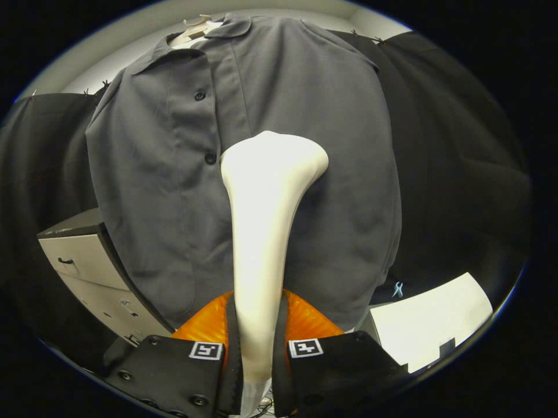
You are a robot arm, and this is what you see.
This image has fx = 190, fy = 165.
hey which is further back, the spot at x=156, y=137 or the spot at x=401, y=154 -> the spot at x=401, y=154
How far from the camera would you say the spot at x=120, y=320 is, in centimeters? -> 32.4 centimeters
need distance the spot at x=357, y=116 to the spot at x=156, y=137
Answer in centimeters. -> 26.0 centimeters
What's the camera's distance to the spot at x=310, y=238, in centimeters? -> 21.9 centimeters
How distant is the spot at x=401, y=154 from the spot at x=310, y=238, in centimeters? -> 88.5 centimeters
